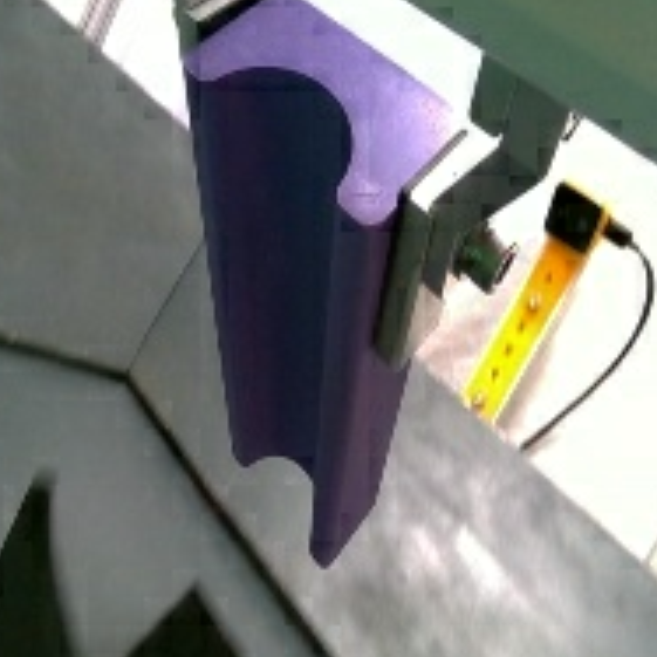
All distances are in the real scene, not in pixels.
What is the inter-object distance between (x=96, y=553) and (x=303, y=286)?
16.9 cm

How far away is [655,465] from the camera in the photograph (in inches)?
19.14

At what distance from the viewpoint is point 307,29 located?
14.4 centimetres

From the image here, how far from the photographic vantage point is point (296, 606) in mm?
343

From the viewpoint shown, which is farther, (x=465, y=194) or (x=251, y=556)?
(x=251, y=556)

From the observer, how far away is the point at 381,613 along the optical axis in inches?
13.65

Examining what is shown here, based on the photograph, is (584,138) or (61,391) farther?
(584,138)

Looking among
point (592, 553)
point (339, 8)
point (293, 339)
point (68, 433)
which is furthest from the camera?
point (339, 8)

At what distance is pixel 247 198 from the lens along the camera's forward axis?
0.513 feet

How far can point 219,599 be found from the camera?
30.9cm

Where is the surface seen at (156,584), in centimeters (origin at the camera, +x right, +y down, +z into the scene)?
(-9.1, 10.1, 27.9)

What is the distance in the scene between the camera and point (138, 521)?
0.312 metres

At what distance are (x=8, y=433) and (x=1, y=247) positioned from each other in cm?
11.3

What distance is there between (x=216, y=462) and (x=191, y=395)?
5.4 cm

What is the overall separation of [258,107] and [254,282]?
1.86 inches

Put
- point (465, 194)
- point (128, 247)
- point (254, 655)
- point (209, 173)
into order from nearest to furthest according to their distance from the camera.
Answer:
1. point (465, 194)
2. point (209, 173)
3. point (254, 655)
4. point (128, 247)

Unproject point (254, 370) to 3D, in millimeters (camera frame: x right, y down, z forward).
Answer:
(-27, 12, 201)

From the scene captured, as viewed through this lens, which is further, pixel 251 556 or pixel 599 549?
pixel 599 549

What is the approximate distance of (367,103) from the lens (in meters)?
0.131

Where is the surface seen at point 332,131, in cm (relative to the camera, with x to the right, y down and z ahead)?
(0.1, -3.6, 13.7)

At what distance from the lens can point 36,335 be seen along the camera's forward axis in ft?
1.195

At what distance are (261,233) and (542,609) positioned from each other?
29.7cm

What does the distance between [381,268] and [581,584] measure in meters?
0.327
